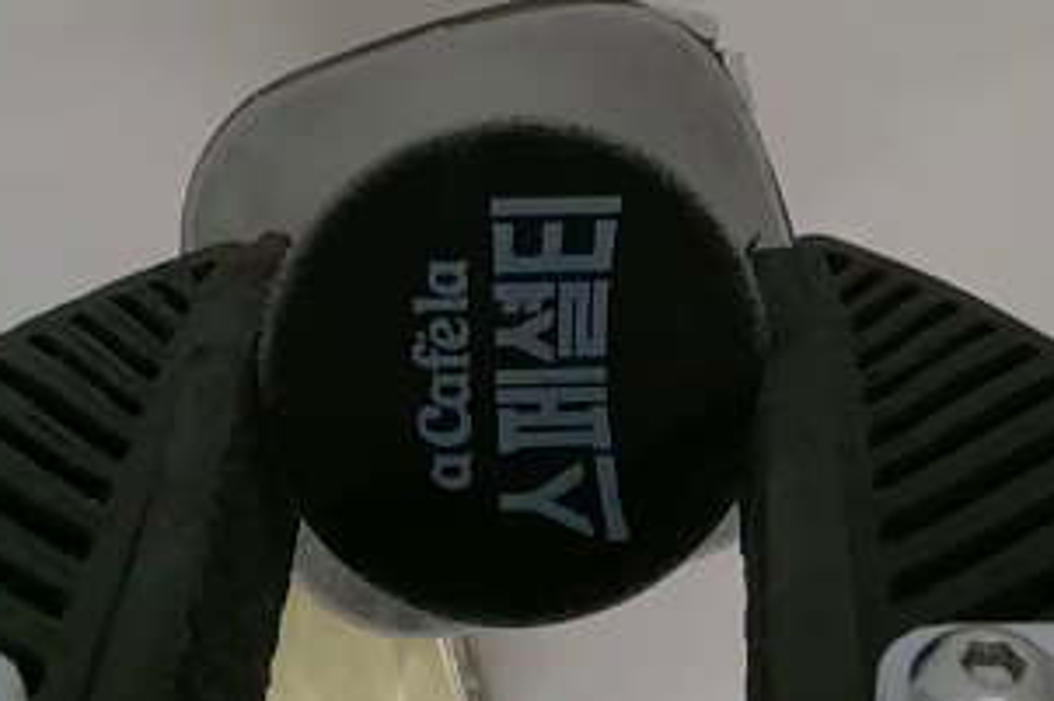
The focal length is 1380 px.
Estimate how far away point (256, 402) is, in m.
0.101
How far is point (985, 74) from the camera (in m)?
0.275
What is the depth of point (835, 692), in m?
0.070
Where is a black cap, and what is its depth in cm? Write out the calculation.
Position in the image: (518, 322)
Endpoints: (513, 123), (513, 622)
Span in the image = 622 − 123 = 499 px
Actual span ≈ 3.6 cm
Depth = focal length × actual span ÷ span in the image = 1380 × 3.6 ÷ 499 = 10.0 cm
